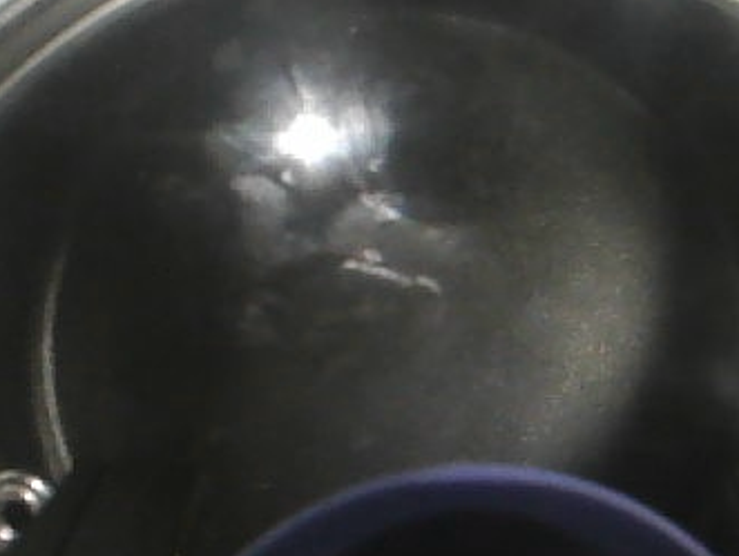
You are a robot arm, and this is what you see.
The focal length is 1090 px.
Which object lies further away from the lens, the surface at (302, 139) or the surface at (414, 485)?
the surface at (302, 139)
Along the viewing direction, how far away is the surface at (161, 186), in cm?
approximately 18.5 centimetres
depth of the surface at (402, 273)
In cm, please.
approximately 19.0 centimetres
